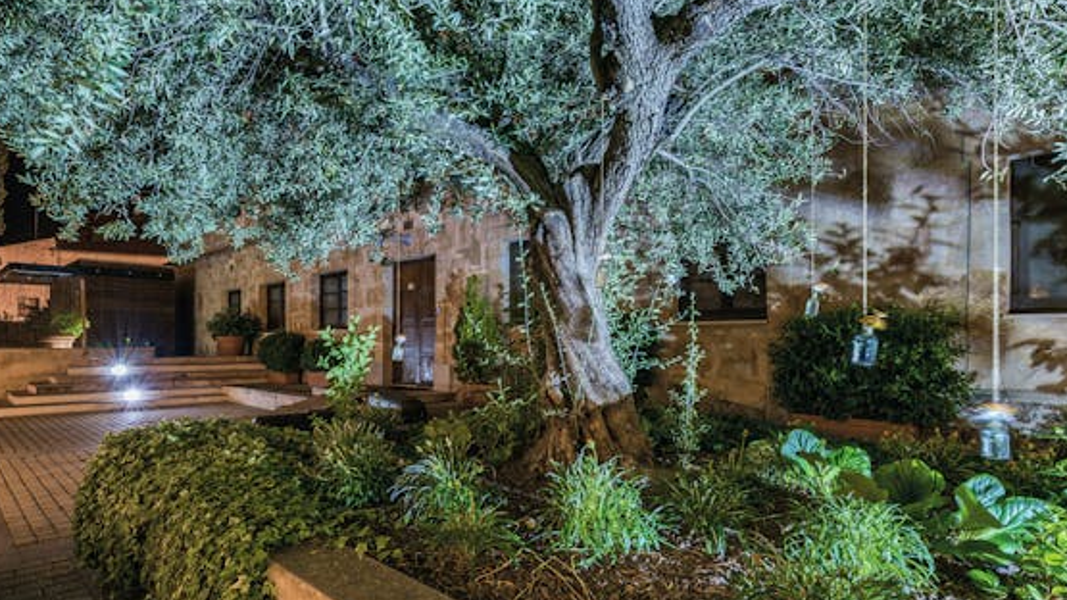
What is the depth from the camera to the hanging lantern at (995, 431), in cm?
318.2
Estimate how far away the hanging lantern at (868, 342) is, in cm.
394.1
